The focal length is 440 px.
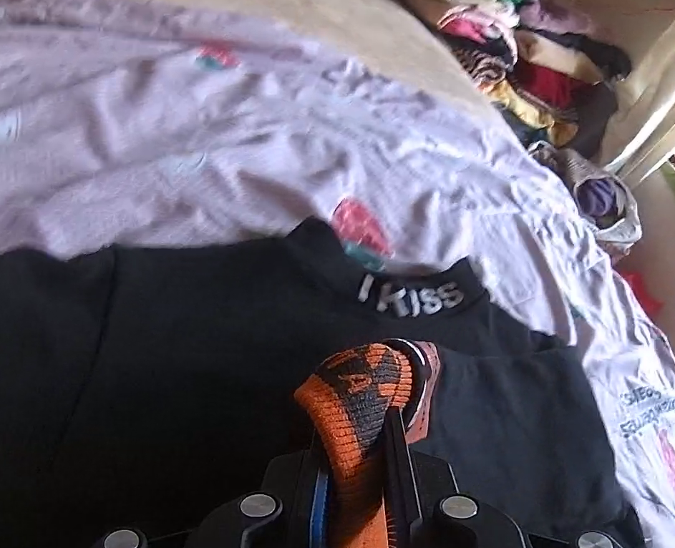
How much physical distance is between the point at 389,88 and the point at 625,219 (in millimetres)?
1334

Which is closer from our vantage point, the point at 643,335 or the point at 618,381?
the point at 618,381

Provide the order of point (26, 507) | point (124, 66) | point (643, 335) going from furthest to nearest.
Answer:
1. point (643, 335)
2. point (124, 66)
3. point (26, 507)

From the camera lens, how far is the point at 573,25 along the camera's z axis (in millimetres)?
1447

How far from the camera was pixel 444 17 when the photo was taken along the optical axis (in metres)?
1.343

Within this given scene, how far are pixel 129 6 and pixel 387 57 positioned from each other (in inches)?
22.52

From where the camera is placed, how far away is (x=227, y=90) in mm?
384

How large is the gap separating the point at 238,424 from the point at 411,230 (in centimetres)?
24.8

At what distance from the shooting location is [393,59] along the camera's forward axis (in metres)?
0.815

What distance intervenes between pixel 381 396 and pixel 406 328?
17.3cm

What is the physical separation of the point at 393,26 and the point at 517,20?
0.681m

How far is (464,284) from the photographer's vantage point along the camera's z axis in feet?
1.074

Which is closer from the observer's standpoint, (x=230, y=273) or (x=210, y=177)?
(x=230, y=273)

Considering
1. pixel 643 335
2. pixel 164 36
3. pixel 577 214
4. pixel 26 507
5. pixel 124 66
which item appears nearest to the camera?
pixel 26 507

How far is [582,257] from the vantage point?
0.587m

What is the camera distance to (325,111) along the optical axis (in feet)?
1.493

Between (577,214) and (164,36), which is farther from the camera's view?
(577,214)

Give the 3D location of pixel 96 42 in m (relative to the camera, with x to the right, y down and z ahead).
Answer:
(-0.225, -0.222, 0.328)

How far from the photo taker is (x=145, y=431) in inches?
6.25

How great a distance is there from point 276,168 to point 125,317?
186 millimetres

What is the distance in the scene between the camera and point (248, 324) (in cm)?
21.8

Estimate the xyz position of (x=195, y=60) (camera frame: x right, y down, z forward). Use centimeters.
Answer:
(-14.1, -21.4, 38.6)

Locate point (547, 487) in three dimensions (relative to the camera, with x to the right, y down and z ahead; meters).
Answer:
(0.142, 0.142, 0.248)
